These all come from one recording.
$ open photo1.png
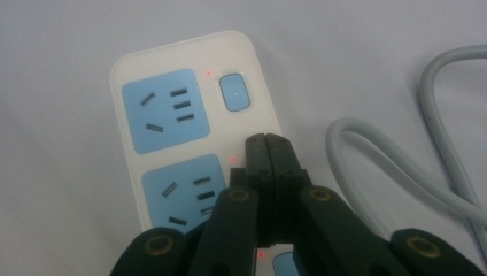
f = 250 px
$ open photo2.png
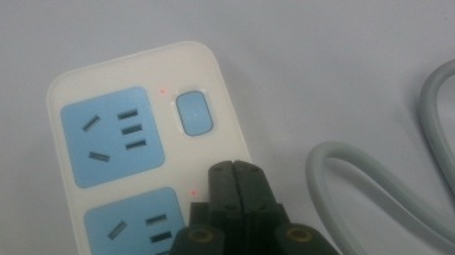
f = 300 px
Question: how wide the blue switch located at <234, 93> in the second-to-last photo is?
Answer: 1.1cm

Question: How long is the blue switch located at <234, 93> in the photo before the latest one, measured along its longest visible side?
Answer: 1.8cm

